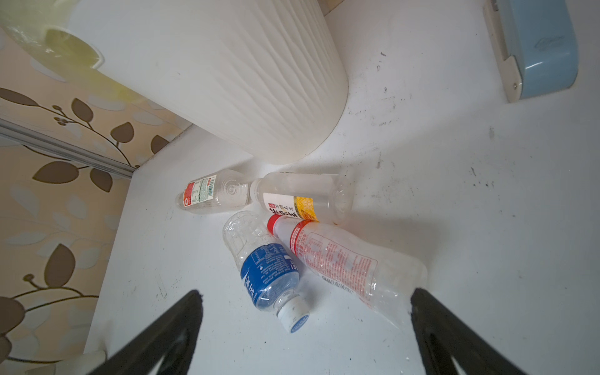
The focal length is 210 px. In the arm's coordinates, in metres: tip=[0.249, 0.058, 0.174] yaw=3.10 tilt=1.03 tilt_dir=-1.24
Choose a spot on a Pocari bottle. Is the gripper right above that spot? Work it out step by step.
Pocari bottle: at (269, 275)
Going straight down, the gripper lands at: (371, 297)
Error right in the image: about -0.114 m
Error up in the image: about 0.020 m
Image right, in the arm's axes = (cos(yaw), sin(yaw)) = (cos(3.10), sin(3.10)) = (-0.999, 0.042)
Image up, in the arm's axes = (-sin(yaw), cos(yaw)) = (-0.042, -0.999)
Move = error right * image right + error up * image up = -0.114 * (-0.999, 0.042) + 0.020 * (-0.042, -0.999) = (0.113, -0.025) m
New position = tip + move = (0.249, 0.058) + (0.113, -0.025) = (0.362, 0.033) m
Distance to move = sqrt(0.113^2 + (-0.025)^2) = 0.116 m
Lined up (within 0.02 m)? 0.116 >= 0.02, so no
